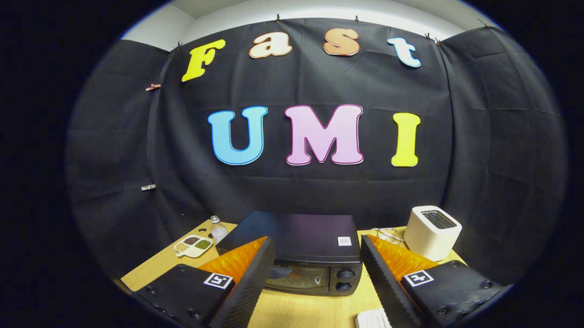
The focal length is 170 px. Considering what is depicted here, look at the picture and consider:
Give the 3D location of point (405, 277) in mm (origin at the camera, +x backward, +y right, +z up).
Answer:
(-56, 56, -69)

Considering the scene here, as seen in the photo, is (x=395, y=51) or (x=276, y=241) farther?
(x=395, y=51)

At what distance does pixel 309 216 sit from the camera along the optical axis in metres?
0.483

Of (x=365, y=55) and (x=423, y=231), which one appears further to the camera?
(x=365, y=55)

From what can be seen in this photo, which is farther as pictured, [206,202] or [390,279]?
[206,202]

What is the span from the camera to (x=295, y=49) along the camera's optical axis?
2.377 ft

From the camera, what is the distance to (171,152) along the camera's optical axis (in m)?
0.855

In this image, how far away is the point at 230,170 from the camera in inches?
33.86

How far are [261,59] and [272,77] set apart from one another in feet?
0.537

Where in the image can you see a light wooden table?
(300, 315)

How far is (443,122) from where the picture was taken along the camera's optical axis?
0.685m

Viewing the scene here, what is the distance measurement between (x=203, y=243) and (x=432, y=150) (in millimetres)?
1211

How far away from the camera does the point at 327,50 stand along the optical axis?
717 mm

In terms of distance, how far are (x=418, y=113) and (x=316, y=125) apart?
0.558 m

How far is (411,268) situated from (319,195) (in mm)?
751

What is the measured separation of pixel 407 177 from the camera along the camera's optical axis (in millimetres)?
749

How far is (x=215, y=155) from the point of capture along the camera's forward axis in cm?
86.3

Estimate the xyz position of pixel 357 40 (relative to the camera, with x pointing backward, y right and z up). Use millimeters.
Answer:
(-683, 331, 807)
